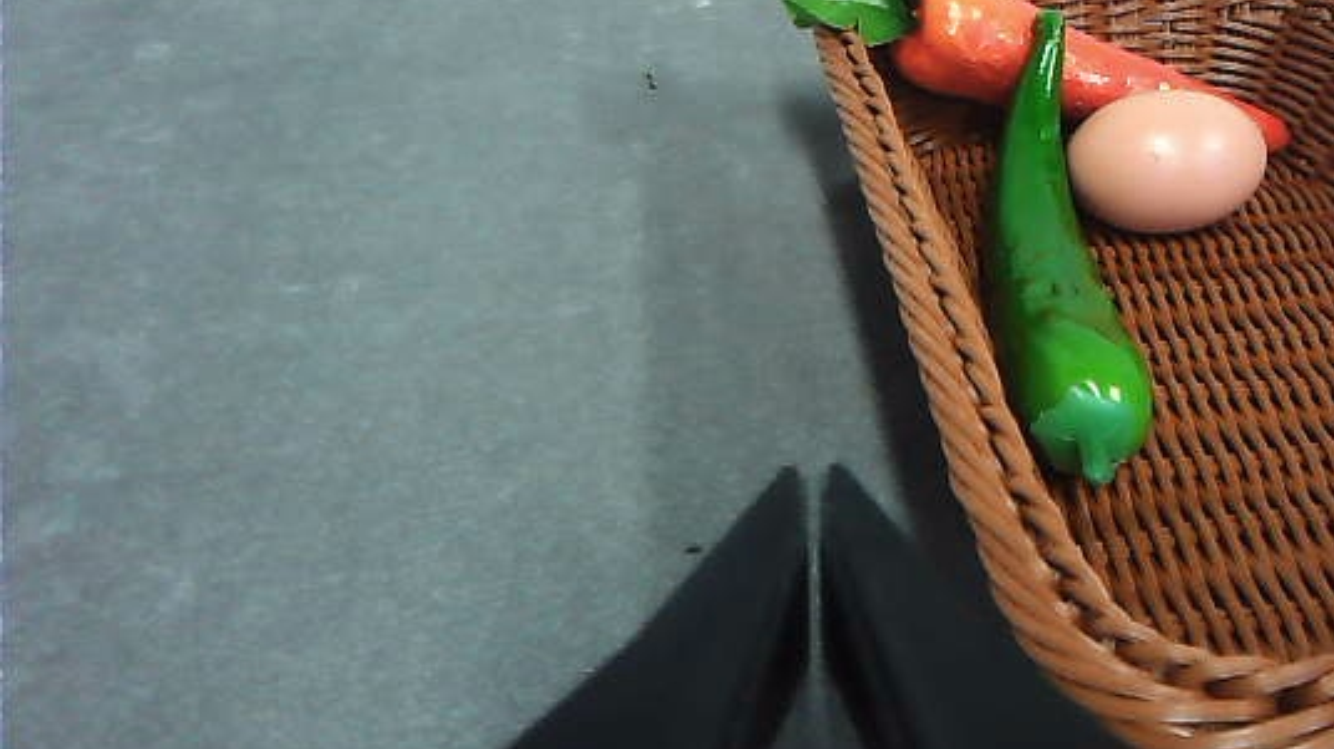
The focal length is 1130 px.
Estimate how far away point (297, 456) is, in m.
0.30
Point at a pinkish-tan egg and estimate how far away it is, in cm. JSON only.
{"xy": [1158, 160], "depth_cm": 33.6}
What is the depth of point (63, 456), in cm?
29.7
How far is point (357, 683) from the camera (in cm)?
24.1
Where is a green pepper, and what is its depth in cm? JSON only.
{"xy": [1076, 372], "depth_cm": 25.2}
